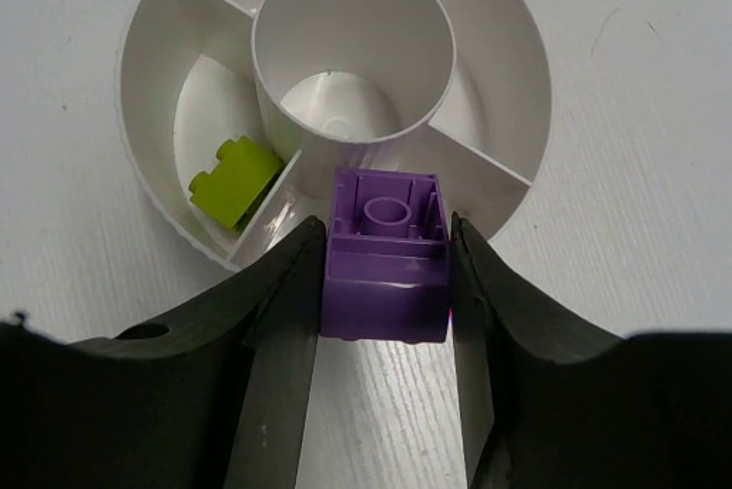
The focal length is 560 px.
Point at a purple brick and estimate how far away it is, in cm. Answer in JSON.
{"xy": [388, 251], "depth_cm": 13.8}
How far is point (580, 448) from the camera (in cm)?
4.7
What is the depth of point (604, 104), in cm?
31.6
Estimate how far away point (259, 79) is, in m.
0.156
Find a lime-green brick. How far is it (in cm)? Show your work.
Pixel: (245, 173)
Endpoints: (210, 214), (257, 146)
Size in pixels = sqrt((257 - 210)^2 + (214 - 146)^2) = 83 px
True size: about 3.0 cm
Distance from the camera = focal length * true size / size in pixels = 560 * 3.0 / 83 = 20.2 cm
